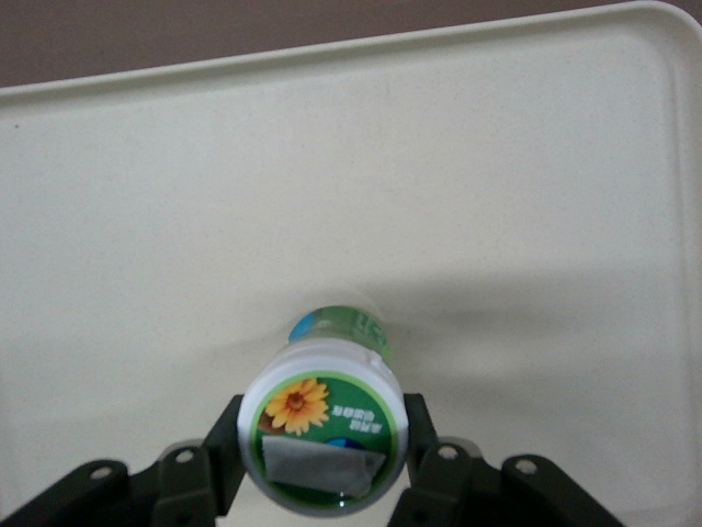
<question>How far back from the lens is the point at (421,351)?
A: 46.5 cm
B: 21.5 cm
C: 100.4 cm
D: 217.1 cm</question>
<answer>B</answer>
<question>What's the length of the vector from the point at (91,125) to the green gum seen at (324,434)?
A: 9.5 cm
B: 18.6 cm</question>
<answer>B</answer>
<question>What's the depth to the green gum seen at (324,434)?
A: 43.1 cm
B: 78.0 cm
C: 13.1 cm
D: 23.8 cm</question>
<answer>C</answer>
<question>Taking 10 cm as the threshold, is the point at (682,214) beyond it from the camera?
A: No
B: Yes</question>
<answer>B</answer>
<question>How far off is the point at (312,335) from the point at (682,214)?
A: 30.9 cm
B: 49.4 cm
C: 12.1 cm
D: 19.3 cm</question>
<answer>D</answer>
